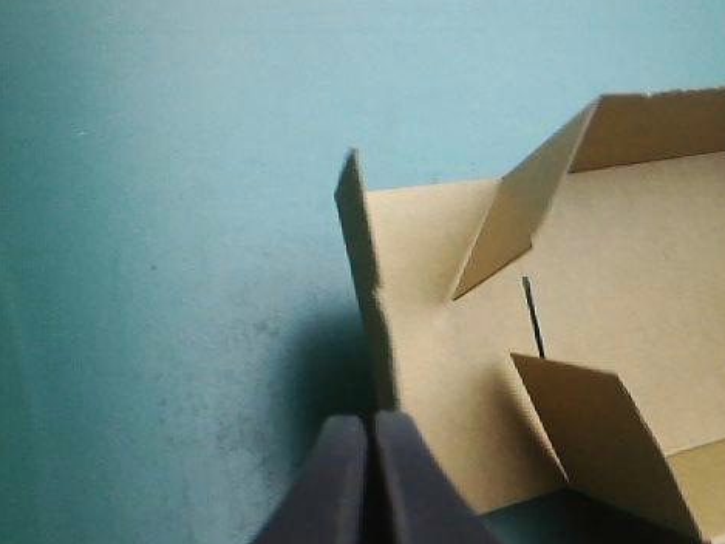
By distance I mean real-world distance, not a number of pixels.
Operator: From pixel column 611, row 305, how far is pixel column 538, row 274? No need to be exact. Tell me briefly.
Robot: Estimated: 2 in.
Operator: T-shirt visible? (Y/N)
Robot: N
Operator: What's the spatial distance between the box at column 677, row 263 and pixel column 10, row 61? No need to be exact. Tell me briefly. Not visible? Then just say 'none'.
Robot: Around 17 in, point to point.
